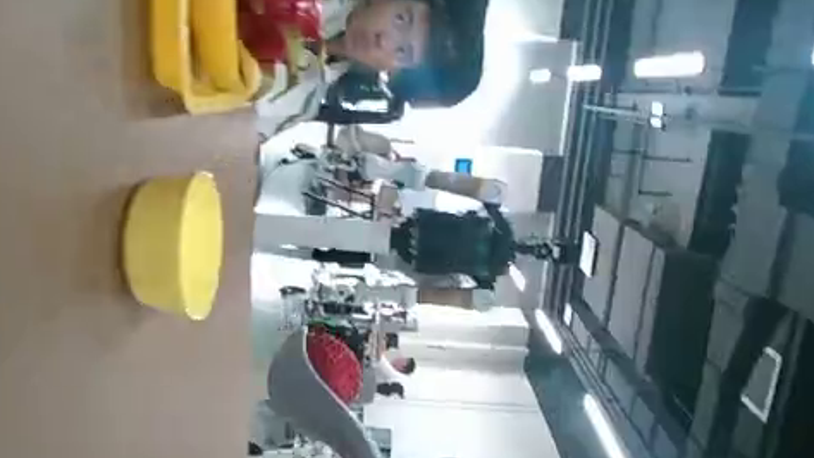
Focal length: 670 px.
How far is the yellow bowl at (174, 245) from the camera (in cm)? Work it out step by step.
Actual span ~ 10.2 cm
Opposite edges: (172, 176), (172, 312)
Apparent span = 312 - 176 = 136 px
Depth = focal length * actual span / apparent span = 670 * 10.2 / 136 = 50.2 cm
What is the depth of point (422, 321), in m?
7.543
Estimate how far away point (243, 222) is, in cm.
87.0
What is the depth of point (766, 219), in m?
4.267
